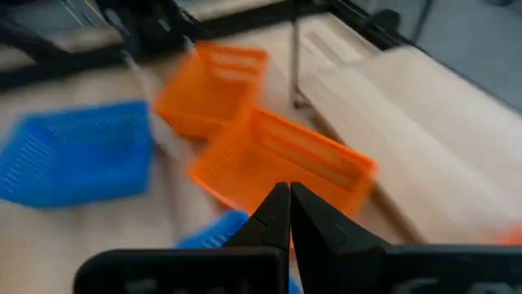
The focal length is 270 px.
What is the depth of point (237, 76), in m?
0.40
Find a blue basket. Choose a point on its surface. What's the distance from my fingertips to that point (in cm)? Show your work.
Where the fingertips would meet: at (291, 193), depth: about 10.9 cm
Blue basket: at (77, 154), depth: about 34.7 cm
Ahead = object depth - fingertip depth = 34.7 - 10.9 = 23.8 cm
Right of the fingertips: about -26.1 cm
Down from the fingertips: about -1.0 cm
Distance = sqrt(ahead^2 + right^2 + down^2) = sqrt(23.8^2 + (-26.1)^2 + (-1.0)^2) = 35.3 cm
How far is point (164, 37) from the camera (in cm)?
47.0
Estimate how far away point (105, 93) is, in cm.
42.8
